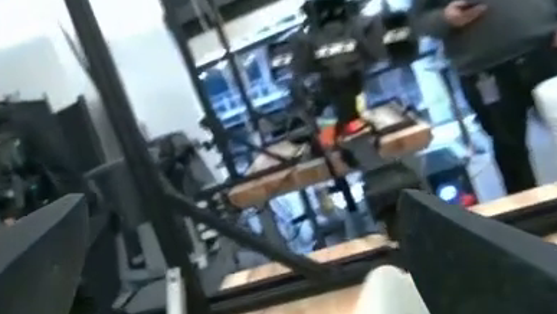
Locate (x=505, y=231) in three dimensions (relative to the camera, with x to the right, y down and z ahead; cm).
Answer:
(4.0, 1.3, 9.0)

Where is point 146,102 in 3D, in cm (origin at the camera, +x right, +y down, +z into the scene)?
(-79.0, -32.2, 270.6)

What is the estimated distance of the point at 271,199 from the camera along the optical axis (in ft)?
6.184

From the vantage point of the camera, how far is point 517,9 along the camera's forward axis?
6.549 feet

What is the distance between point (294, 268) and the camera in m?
0.757

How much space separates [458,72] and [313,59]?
183.2 centimetres

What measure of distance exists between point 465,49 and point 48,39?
3248 millimetres

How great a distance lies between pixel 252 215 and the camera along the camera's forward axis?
1995 millimetres

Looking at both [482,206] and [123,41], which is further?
[123,41]

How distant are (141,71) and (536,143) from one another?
204.7 cm

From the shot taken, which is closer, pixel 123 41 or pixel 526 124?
pixel 526 124

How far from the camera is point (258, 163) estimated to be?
84.31 inches

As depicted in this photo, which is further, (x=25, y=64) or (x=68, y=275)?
(x=25, y=64)

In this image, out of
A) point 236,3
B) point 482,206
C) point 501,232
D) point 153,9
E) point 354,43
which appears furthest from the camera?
point 236,3

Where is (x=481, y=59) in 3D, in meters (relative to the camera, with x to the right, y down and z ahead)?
(0.854, -0.417, 2.120)

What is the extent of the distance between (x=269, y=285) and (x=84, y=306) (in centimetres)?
34.0

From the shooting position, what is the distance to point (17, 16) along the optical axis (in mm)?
3738

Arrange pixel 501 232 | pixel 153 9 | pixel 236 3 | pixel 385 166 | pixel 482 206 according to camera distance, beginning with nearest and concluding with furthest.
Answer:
1. pixel 501 232
2. pixel 385 166
3. pixel 482 206
4. pixel 153 9
5. pixel 236 3

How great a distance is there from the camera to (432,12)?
222.3 cm

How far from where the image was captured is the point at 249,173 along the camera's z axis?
2057 mm

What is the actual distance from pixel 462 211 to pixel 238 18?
4662 millimetres

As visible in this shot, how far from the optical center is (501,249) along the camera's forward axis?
82 mm

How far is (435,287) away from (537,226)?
2.301 feet
